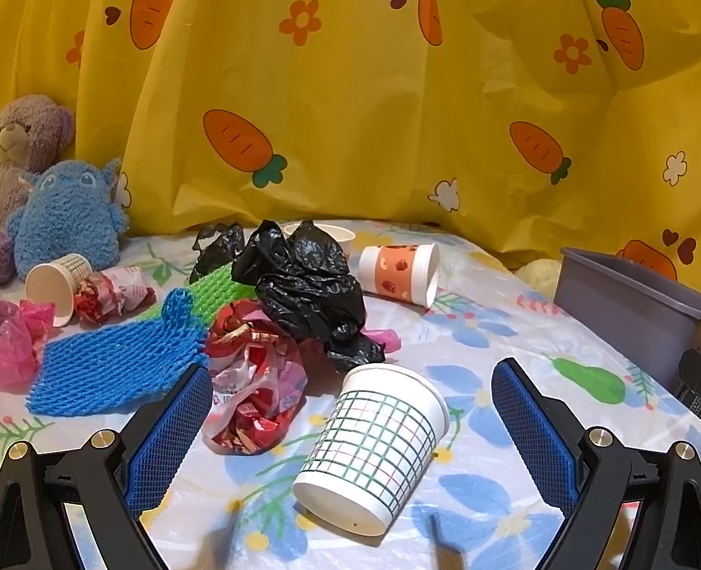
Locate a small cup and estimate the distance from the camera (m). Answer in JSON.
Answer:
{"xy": [55, 283], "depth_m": 0.258}

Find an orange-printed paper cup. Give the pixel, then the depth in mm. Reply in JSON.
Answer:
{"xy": [400, 275], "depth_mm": 364}

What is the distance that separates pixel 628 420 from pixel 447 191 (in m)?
0.423

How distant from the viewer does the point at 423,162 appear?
496mm

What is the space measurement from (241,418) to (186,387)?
0.108 metres

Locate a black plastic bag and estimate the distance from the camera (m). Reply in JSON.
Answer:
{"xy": [308, 286], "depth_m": 0.223}

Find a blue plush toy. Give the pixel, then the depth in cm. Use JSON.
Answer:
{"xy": [66, 220], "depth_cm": 34.5}

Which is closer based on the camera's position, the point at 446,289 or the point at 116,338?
the point at 116,338

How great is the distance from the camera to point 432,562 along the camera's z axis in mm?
134

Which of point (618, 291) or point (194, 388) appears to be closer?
point (194, 388)

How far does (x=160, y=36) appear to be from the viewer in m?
0.330

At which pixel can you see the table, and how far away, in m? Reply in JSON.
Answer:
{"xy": [501, 347], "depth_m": 0.319}

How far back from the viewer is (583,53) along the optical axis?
444mm

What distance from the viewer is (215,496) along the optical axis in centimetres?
15.9

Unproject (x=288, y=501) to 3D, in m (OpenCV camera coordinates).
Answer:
(-0.034, 0.119, 0.164)

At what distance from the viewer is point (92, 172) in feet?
1.343

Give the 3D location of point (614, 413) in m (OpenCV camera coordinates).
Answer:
(0.227, 0.114, 0.224)

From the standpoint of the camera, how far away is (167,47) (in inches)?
13.17

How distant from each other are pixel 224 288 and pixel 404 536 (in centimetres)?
20.0

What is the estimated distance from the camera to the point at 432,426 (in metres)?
0.169

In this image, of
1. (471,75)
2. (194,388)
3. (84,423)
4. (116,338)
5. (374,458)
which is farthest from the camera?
(471,75)

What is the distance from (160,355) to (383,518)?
0.174 m
